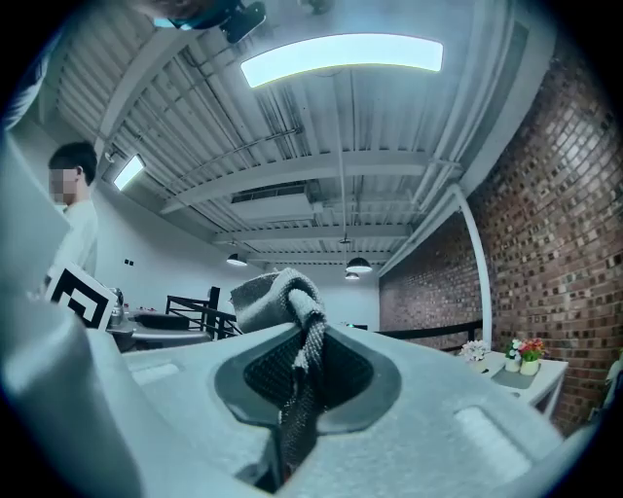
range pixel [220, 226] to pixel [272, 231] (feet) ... 5.5
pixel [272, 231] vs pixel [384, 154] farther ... pixel [272, 231]
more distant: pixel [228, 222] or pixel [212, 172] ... pixel [228, 222]
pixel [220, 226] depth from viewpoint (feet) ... 13.0
